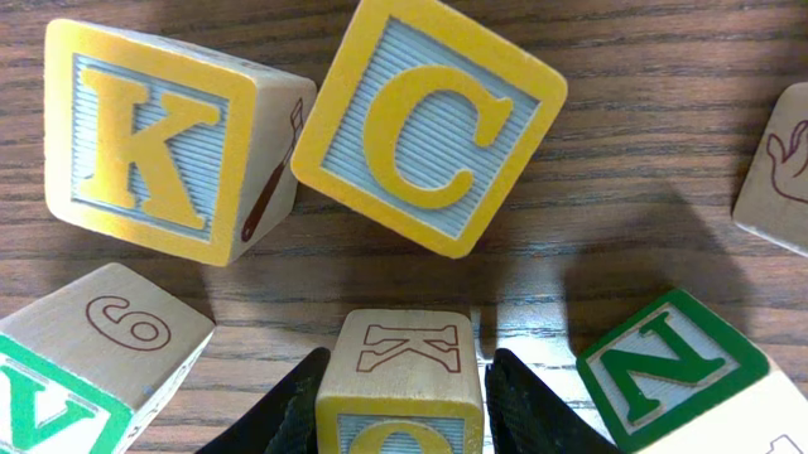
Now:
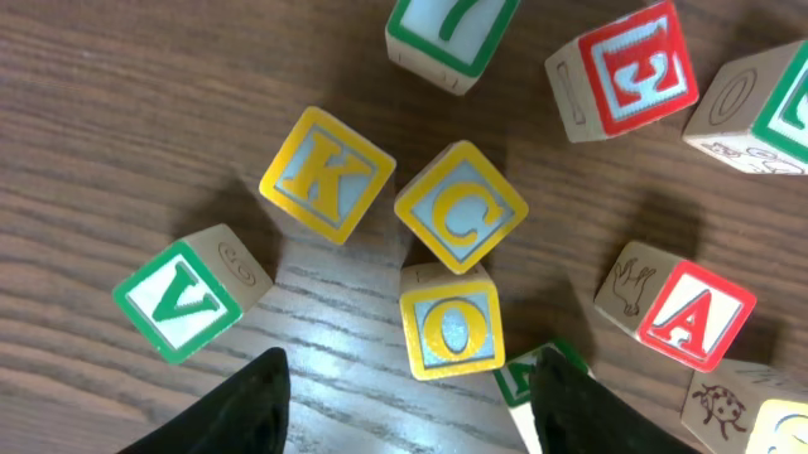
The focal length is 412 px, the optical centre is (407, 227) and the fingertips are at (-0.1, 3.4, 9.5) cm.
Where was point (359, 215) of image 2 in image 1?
[231, 205]
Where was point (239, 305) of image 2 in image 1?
[122, 400]
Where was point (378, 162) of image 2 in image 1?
[222, 88]
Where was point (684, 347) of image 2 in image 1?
out of view
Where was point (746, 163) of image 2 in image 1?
out of view
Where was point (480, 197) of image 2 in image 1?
[451, 91]
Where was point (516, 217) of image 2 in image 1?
[545, 108]
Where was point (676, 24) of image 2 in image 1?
out of view
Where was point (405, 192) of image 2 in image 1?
[301, 131]
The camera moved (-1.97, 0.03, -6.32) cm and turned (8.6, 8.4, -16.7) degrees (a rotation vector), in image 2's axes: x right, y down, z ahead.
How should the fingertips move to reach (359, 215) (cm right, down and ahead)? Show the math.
In image 1: (231, 205)
Lens distortion: small
With the camera's turn undone = (231, 205) rotated by (-8.6, -8.4, 16.7) degrees = (162, 204)
Shift in x = 162 - 359 = -197 px
Pixels from centre = 162 - 407 = -245 px
Depth = (focal length * move right - pixels from centre * move ahead) / shift = (412 * (-1.97) - (-245) * (-6.32)) / (-197) = (-811.64 - 1548.4) / (-197) = -2360.04 / (-197) = 12.0 cm
Right of the camera = (x - centre x) * depth / focal length = (359 - 407) * 12.0 / 412 = -1.4 cm
Down from the camera = (y - centre y) * depth / focal length = (215 - 227) * 12.0 / 412 = -0.3 cm
From the fingertips = (right, down, depth) - fingertips = (-1.4, -0.3, 12.0) - (-0.1, 3.4, 9.5) = (-1.3, -3.7, 2.5) cm
Between the fingers? no
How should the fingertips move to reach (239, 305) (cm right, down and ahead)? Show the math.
In image 1: (122, 400)
Lens distortion: small
With the camera's turn undone = (122, 400) rotated by (-8.6, -8.4, 16.7) degrees = (-61, 386)
Shift in x = -61 - 239 = -300 px
Pixels from centre = -61 - 407 = -468 px
Depth = (focal length * move right - pixels from centre * move ahead) / shift = (412 * (-1.97) - (-468) * (-6.32)) / (-300) = (-811.64 - 2957.76) / (-300) = -3769.4 / (-300) = 12.6 cm
Right of the camera = (x - centre x) * depth / focal length = (239 - 407) * 12.6 / 412 = -5.1 cm
Down from the camera = (y - centre y) * depth / focal length = (305 - 227) * 12.6 / 412 = 2.4 cm
From the fingertips = (right, down, depth) - fingertips = (-5.1, 2.4, 12.6) - (-0.1, 3.4, 9.5) = (-5.0, -1.0, 3.1) cm
Between the fingers? no
